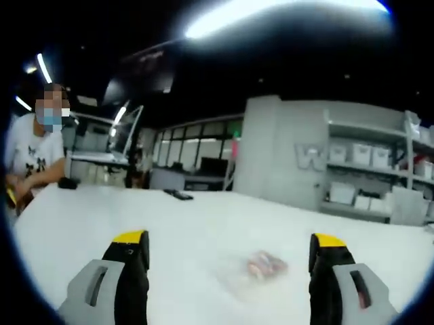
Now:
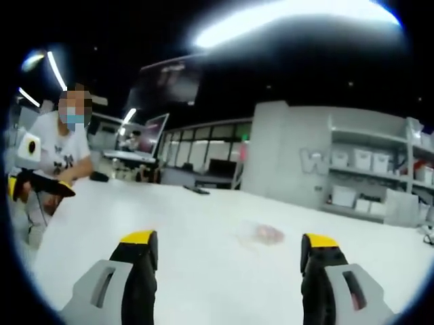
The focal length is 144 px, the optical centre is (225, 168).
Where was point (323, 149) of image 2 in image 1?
[320, 145]
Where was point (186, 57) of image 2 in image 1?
[166, 43]
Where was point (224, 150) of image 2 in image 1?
[215, 148]
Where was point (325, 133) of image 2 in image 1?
[321, 127]
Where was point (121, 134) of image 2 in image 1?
[112, 135]
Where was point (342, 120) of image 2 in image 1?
[338, 114]
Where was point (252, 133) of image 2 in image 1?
[244, 130]
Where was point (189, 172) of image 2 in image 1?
[179, 172]
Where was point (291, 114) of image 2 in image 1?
[284, 108]
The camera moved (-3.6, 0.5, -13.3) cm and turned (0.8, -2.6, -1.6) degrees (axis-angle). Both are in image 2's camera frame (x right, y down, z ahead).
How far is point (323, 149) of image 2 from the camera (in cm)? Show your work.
Match in image 1: (320, 145)
Lens distortion: too large to triangulate
Depth by eye ~ 220.8 cm
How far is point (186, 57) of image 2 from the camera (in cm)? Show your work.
Match in image 1: (166, 43)
Lens distortion: too large to triangulate
Depth by eye ~ 64.9 cm
